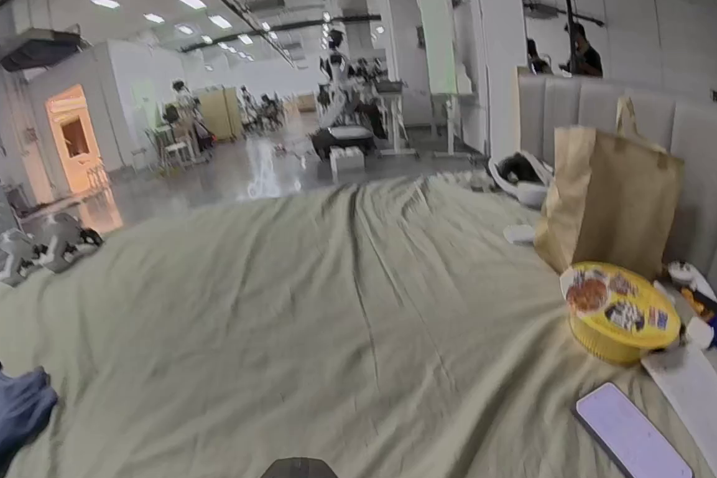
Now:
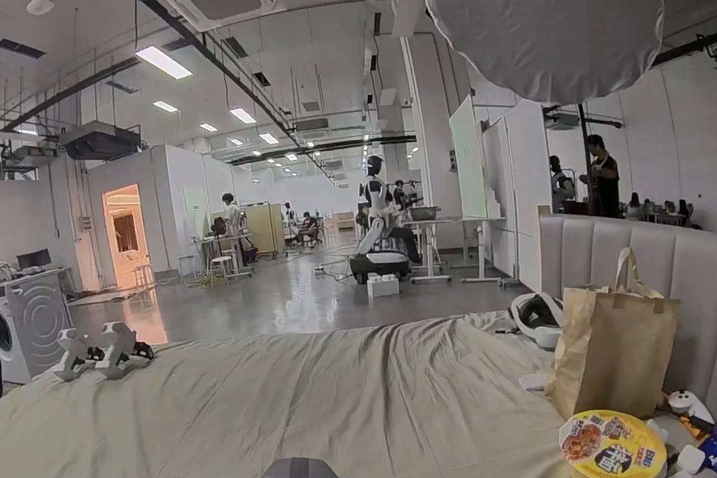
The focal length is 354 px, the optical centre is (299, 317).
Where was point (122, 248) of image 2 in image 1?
[73, 154]
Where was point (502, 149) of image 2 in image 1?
[475, 25]
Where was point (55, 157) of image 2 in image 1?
out of view
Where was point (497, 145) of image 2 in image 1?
[469, 21]
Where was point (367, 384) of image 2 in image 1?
[332, 237]
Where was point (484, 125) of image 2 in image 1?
[456, 1]
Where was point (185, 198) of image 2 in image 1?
[133, 91]
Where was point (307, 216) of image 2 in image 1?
[265, 99]
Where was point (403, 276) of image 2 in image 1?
[368, 150]
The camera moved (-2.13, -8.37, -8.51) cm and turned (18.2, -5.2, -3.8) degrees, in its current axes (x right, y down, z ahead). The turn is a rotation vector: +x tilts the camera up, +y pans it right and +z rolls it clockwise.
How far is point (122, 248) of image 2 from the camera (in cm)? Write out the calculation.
In image 1: (73, 154)
Lens distortion: too large to triangulate
Depth ~ 733.9 cm
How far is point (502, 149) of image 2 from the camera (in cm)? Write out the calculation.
In image 1: (475, 25)
Lens distortion: too large to triangulate
Depth ~ 307.4 cm
